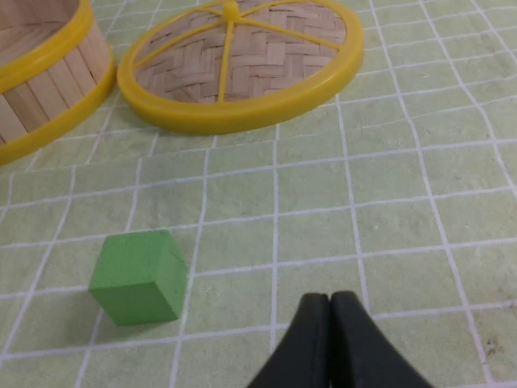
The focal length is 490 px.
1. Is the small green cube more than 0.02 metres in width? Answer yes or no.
yes
